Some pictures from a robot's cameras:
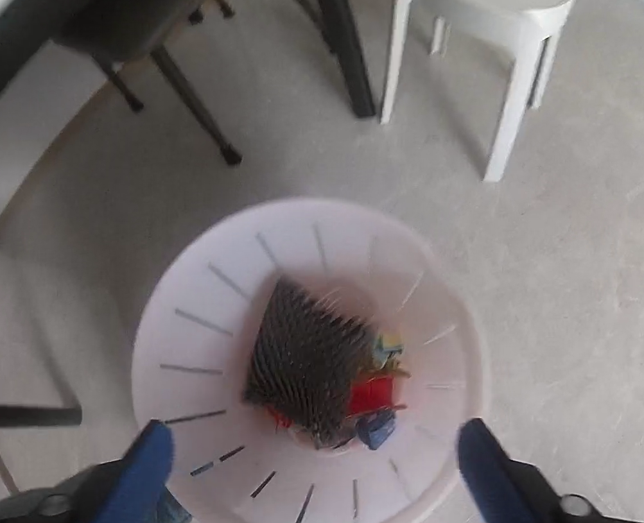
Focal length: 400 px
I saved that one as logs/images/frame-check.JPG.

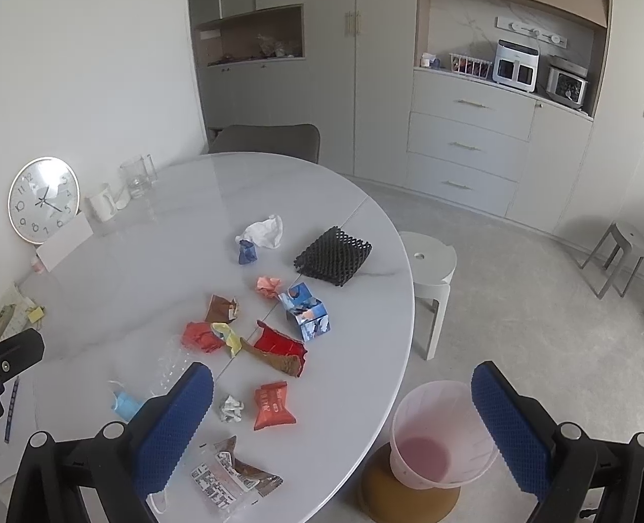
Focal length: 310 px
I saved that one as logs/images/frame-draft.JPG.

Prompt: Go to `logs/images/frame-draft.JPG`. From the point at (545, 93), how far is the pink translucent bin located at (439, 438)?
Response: About 206.2 cm, straight-line.

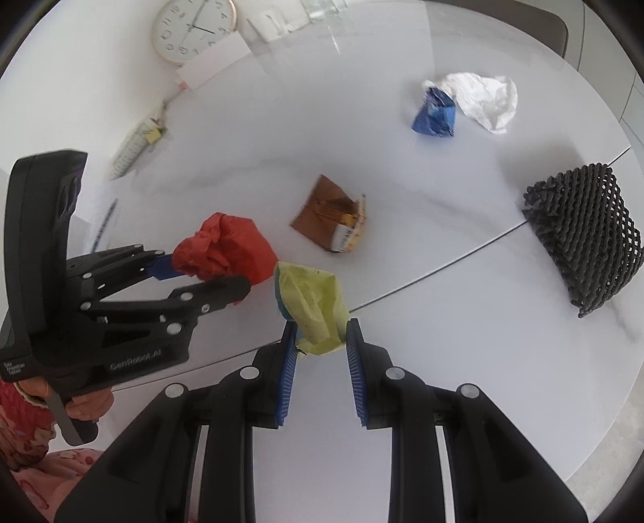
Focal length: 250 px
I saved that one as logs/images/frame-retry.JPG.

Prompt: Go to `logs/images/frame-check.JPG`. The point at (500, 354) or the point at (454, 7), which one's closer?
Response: The point at (454, 7) is the nearer one.

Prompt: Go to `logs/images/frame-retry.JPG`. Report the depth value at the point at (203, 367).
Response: Around 20.3 cm.

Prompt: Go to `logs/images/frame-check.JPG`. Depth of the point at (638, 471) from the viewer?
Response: 59.6 cm or so.

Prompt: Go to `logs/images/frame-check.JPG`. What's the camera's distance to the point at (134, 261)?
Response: 90.1 cm.

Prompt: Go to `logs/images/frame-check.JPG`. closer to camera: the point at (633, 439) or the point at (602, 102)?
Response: The point at (633, 439) is closest.

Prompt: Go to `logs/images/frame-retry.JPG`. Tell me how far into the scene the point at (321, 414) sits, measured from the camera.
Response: Roughly 15.7 cm.

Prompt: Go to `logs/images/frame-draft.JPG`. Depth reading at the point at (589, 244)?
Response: Maybe 168.4 cm.

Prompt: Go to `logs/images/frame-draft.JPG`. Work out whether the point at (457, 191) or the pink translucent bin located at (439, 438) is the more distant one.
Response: The farther one is the point at (457, 191).

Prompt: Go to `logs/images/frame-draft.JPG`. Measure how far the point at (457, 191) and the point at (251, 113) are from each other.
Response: Looks like 185.2 cm.

